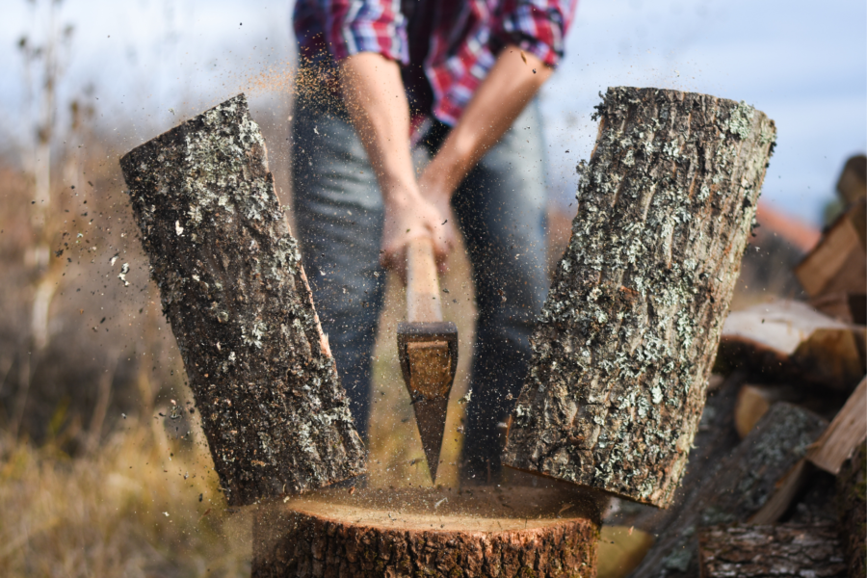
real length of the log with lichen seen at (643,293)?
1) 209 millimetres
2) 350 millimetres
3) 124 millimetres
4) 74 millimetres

2)

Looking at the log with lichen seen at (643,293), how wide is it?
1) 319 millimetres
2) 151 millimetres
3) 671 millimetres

2)

